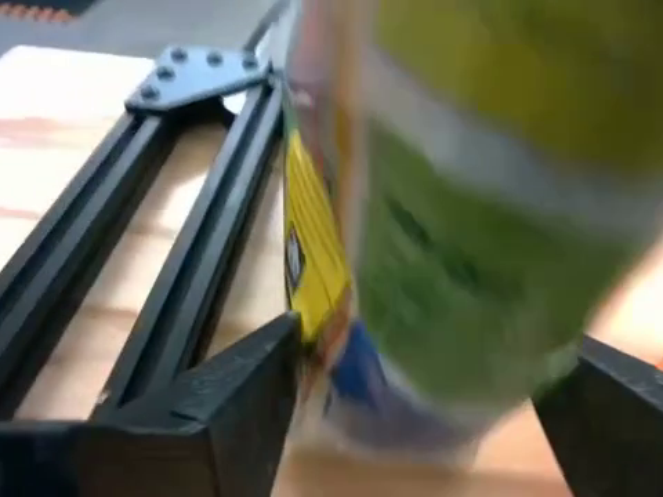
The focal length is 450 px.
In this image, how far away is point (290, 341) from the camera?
9.4cm

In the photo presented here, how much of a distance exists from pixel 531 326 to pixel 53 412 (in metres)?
0.157

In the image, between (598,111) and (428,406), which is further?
(428,406)

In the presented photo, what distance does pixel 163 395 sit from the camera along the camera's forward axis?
0.221 feet

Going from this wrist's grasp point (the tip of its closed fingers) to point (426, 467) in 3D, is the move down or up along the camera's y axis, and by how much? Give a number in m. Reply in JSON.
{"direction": "down", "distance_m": 0.050}

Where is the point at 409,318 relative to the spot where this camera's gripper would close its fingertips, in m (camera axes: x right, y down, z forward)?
(-0.007, -0.008, -0.036)

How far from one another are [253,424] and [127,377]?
0.295 ft

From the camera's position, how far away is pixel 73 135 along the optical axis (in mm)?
259

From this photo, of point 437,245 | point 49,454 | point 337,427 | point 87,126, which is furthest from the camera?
point 87,126

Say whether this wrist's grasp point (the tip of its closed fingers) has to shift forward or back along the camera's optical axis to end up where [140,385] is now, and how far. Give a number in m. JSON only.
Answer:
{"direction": "forward", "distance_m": 0.042}

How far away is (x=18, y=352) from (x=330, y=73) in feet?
0.496

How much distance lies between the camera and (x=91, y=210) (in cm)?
20.7

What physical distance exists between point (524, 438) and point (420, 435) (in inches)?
2.85

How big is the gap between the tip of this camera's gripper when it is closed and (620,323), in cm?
11.9

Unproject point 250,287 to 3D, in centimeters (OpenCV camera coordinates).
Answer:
(-3.4, 1.7, 19.6)

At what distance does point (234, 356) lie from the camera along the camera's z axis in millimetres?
81

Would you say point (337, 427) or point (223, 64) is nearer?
point (337, 427)

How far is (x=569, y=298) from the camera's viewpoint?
0.199 ft

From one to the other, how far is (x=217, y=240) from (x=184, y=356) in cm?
5.9

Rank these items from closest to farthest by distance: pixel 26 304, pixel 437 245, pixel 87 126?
pixel 437 245, pixel 26 304, pixel 87 126

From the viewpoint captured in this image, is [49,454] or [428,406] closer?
[49,454]

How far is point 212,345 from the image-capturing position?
178 millimetres

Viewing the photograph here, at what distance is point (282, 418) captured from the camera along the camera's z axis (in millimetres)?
91

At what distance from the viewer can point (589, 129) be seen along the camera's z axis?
4.6cm

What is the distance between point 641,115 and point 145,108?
258mm

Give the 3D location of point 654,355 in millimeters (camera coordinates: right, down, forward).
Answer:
(126, 42, 163)

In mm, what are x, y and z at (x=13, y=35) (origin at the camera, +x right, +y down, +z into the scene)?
(-1300, -876, 1951)
